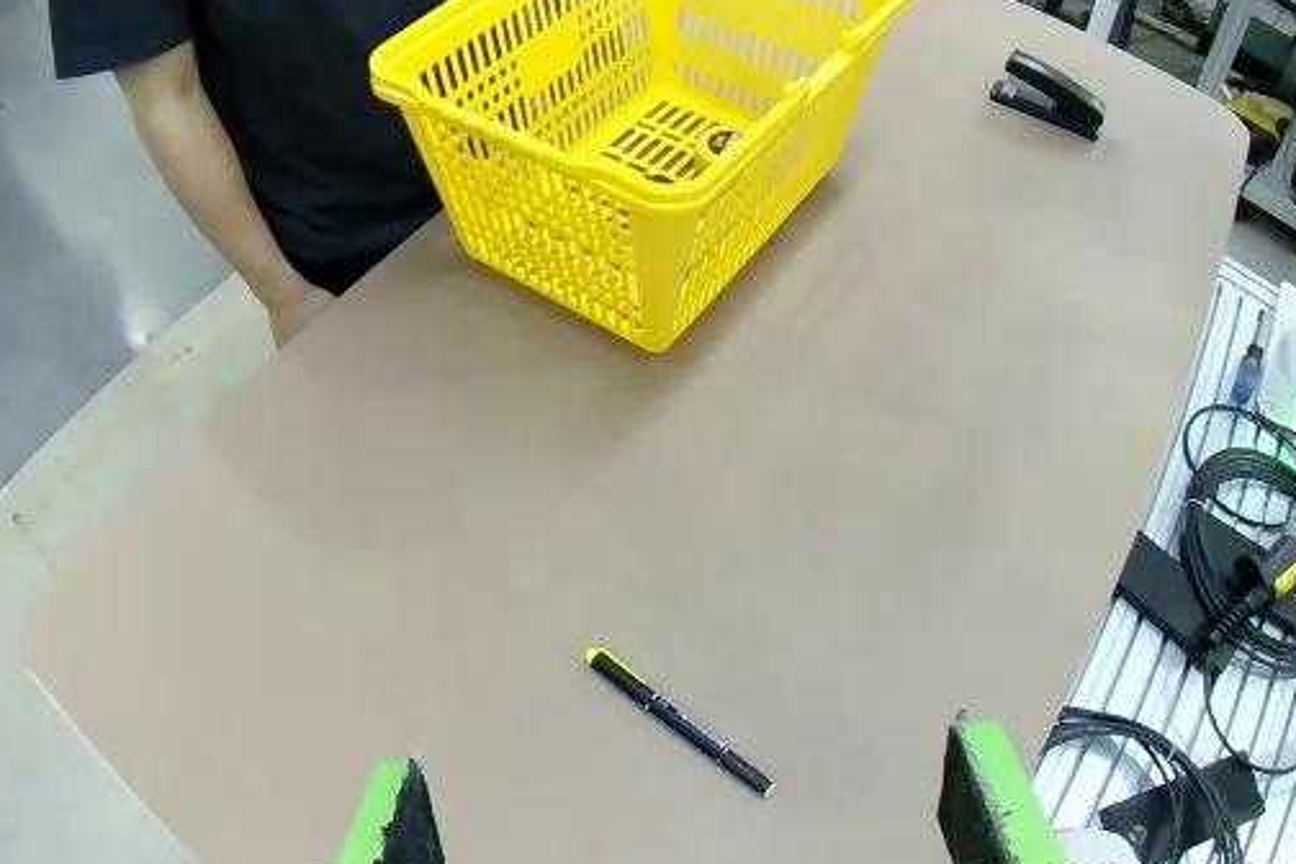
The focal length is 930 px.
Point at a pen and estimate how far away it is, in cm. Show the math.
Position in the image: (680, 718)
Edge pixels: (589, 651), (767, 791)
Apparent size = √((767 − 589)² + (791 − 651)²) = 226 px
Physical size ≈ 13.2 cm
Distance from the camera = focal length × physical size ÷ apparent size = 930 × 13.2 ÷ 226 = 54.3 cm
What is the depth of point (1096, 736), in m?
0.649
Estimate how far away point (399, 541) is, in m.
0.589
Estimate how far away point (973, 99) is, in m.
0.846
